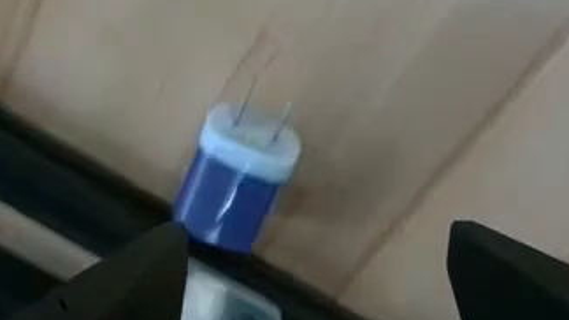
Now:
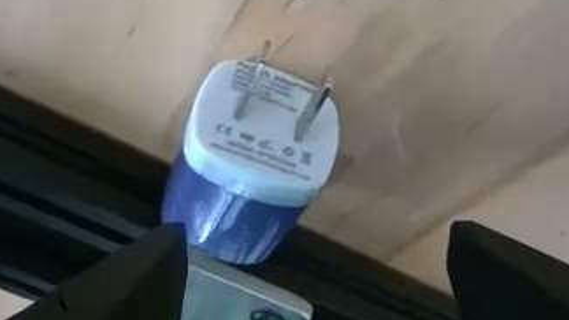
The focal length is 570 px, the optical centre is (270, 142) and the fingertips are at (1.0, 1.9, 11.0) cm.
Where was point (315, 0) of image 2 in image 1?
[284, 59]
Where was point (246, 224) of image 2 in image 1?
[240, 204]
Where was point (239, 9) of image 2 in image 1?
[237, 66]
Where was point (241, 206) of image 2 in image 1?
[238, 184]
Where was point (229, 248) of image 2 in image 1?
[226, 233]
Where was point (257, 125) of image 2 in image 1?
[249, 129]
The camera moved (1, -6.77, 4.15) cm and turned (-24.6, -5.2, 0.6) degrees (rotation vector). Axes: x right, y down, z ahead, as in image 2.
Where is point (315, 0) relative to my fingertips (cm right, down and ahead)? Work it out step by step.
In image 1: (284, 59)
Lens distortion: small
Without the rotation = (284, 59) rotated by (24.6, 5.2, -0.6) degrees = (342, -229)
Parallax in y = -229 - 0 = -229 px
Pixels from centre = -229 - 142 = -371 px
Depth = (focal length * move down - pixels from centre * move ahead) / parallax = (570 * (-6.77) - (-371) * 4.15) / (-229) = (-3858.9 - (-1539.65)) / (-229) = -2319.25 / (-229) = 10.1 cm
Right of the camera = (x - centre x) * depth / focal length = (315 - 270) * 10.1 / 570 = 0.8 cm
Down from the camera = (y - centre y) * depth / focal length = (0 - 142) * 10.1 / 570 = -2.5 cm
Offset = (right, down, depth) - fingertips = (0.8, -2.5, 10.1) - (1.0, 1.9, 11.0) = (-0.2, -4.4, -0.9) cm
If I closed now, would that point be between the fingertips? no
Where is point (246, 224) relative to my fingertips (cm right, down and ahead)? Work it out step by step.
In image 1: (240, 204)
Lens distortion: small
Without the rotation = (240, 204) rotated by (24.6, 5.2, -0.6) degrees = (292, -48)
Parallax in y = -48 - 224 = -272 px
Pixels from centre = -48 - 142 = -190 px
Depth = (focal length * move down - pixels from centre * move ahead) / parallax = (570 * (-6.77) - (-190) * 4.15) / (-272) = (-3858.9 - (-788.5)) / (-272) = -3070.4 / (-272) = 11.3 cm
Right of the camera = (x - centre x) * depth / focal length = (246 - 270) * 11.3 / 570 = -0.5 cm
Down from the camera = (y - centre y) * depth / focal length = (224 - 142) * 11.3 / 570 = 1.6 cm
Offset = (right, down, depth) - fingertips = (-0.5, 1.6, 11.3) - (1.0, 1.9, 11.0) = (-1.5, -0.3, 0.3) cm
If I closed now, would that point be between the fingertips? yes
